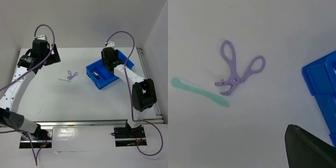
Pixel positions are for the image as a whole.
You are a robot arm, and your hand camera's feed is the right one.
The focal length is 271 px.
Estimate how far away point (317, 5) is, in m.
0.504
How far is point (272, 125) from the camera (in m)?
0.474
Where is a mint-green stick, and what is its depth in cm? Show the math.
Location: (199, 92)
Edges: (171, 80), (230, 105)
Size in pixels = √((230 - 171)² + (105 - 80)²) = 64 px
Physical size ≈ 10.4 cm
Distance from the camera = focal length × physical size / size in pixels = 271 × 10.4 / 64 = 44.0 cm
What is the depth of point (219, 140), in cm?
45.0
